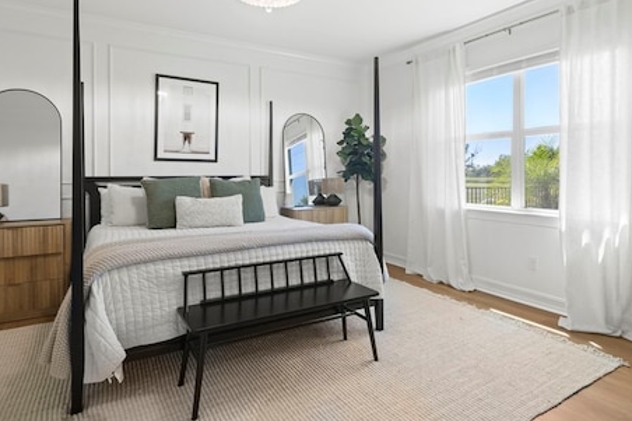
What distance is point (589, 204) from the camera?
9.36ft

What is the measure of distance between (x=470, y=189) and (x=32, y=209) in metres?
4.06

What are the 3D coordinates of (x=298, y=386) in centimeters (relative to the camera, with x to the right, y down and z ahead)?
(-9, 93, 218)

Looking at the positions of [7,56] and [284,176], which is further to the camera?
[284,176]

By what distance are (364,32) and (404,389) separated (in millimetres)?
3331

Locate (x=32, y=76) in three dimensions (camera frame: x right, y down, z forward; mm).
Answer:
(-2468, -1183, 3441)

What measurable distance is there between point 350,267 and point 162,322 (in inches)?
49.0

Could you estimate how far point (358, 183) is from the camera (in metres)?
5.17

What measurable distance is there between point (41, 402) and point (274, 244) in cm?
140

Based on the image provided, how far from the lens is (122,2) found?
10.6 ft

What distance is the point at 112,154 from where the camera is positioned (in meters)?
3.82

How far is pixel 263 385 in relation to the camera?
220 cm

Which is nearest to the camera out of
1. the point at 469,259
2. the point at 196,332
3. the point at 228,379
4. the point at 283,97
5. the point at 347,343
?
the point at 196,332

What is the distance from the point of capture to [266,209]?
4.04 meters

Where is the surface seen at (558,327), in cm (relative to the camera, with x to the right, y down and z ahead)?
(180, 86, 294)

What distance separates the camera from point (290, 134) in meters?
4.73

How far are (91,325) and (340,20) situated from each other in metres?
3.17

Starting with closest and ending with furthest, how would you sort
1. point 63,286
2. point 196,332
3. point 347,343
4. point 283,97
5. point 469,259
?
point 196,332
point 347,343
point 63,286
point 469,259
point 283,97

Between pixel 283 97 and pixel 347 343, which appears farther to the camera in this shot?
pixel 283 97

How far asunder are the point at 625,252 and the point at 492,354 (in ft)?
3.99

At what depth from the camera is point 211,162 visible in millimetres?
4286

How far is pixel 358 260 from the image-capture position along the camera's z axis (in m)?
2.83

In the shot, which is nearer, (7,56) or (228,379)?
(228,379)
